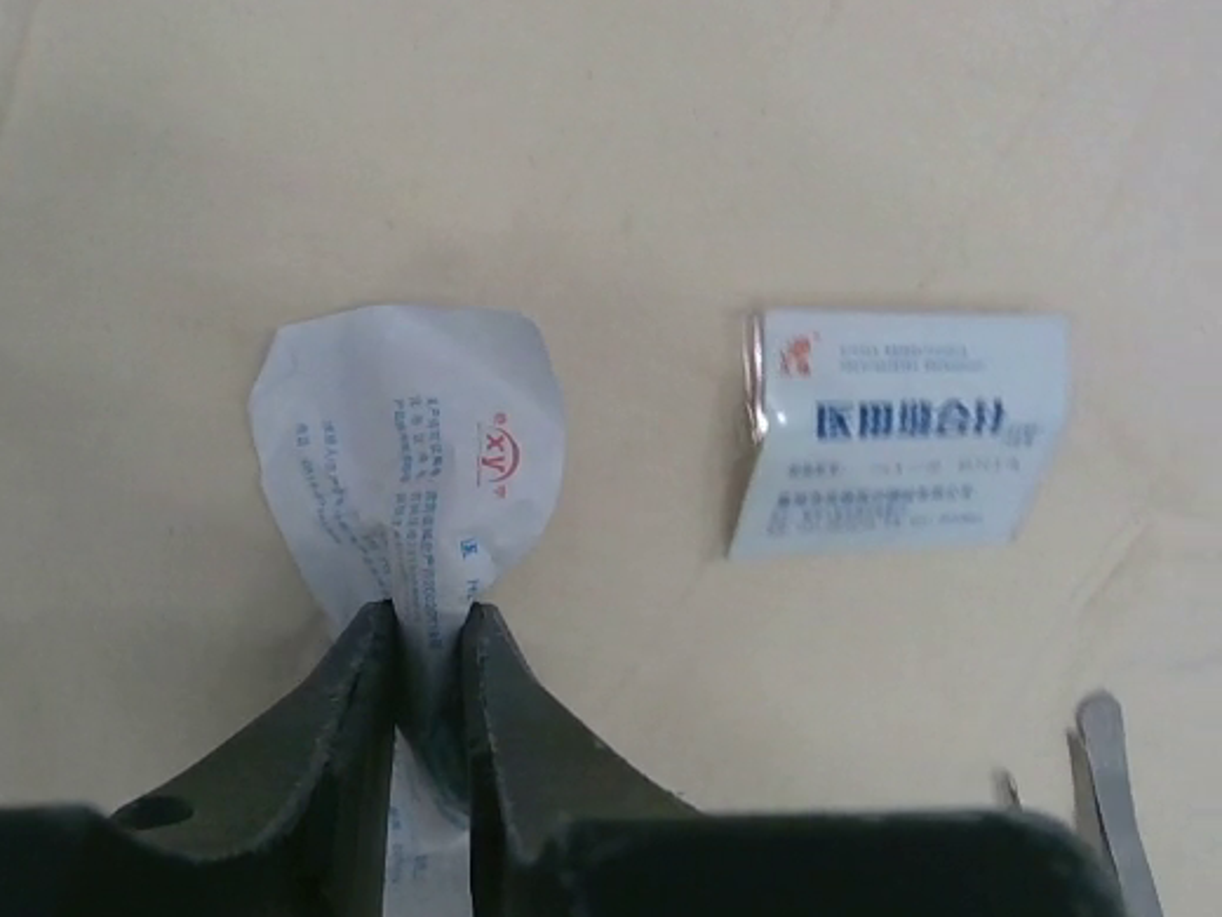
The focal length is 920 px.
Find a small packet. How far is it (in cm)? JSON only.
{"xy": [905, 426], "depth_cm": 16.4}
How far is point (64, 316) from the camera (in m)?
0.135
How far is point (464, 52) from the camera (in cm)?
14.3
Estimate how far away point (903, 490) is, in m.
0.171
